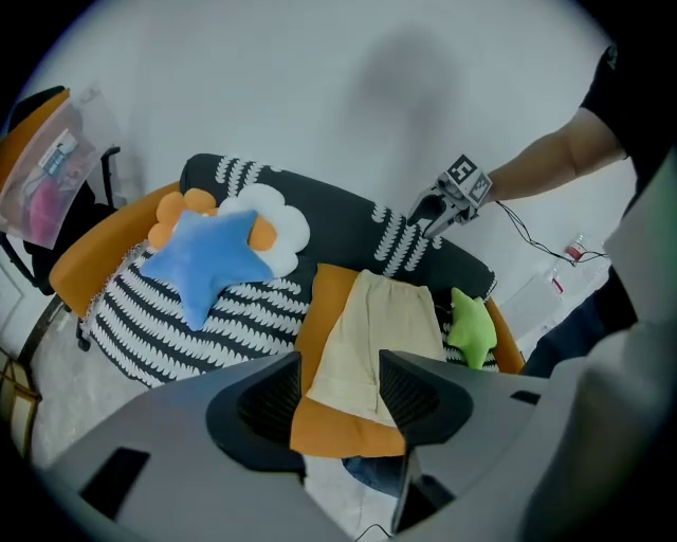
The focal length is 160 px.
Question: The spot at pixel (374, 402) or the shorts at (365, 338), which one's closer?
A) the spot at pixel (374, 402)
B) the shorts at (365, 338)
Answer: A) the spot at pixel (374, 402)

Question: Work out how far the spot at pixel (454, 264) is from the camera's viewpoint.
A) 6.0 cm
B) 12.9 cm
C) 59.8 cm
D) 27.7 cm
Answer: C) 59.8 cm

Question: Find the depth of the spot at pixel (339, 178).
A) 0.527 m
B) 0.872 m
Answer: A) 0.527 m

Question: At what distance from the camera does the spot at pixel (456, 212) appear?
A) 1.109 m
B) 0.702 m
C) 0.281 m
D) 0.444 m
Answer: C) 0.281 m

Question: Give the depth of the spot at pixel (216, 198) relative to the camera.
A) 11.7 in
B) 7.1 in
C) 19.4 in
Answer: C) 19.4 in

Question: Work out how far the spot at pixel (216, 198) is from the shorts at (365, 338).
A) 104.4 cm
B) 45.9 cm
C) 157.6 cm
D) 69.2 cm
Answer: D) 69.2 cm

